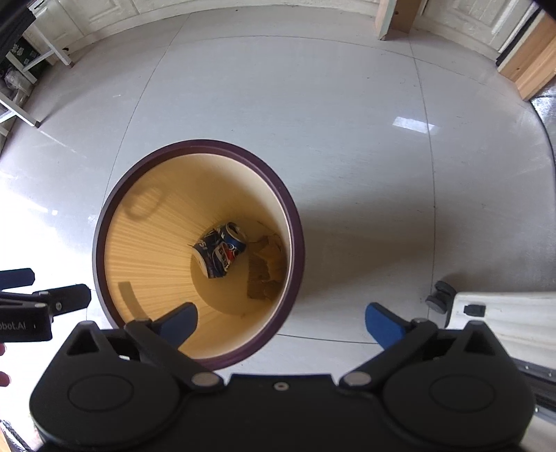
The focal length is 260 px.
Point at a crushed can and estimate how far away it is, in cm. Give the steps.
Location: (219, 250)
Endpoints: (200, 265), (239, 237)
Span in the image = √((239 - 200)² + (265 - 237)²) = 48 px
Physical span ≈ 8.8 cm
Depth = focal length · physical span / span in the image = 260 · 8.8 / 48 = 47.7 cm
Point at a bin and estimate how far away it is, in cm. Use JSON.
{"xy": [104, 222], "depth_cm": 25.5}
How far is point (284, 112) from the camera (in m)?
0.541
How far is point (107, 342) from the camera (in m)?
0.066
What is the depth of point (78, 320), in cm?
49.1
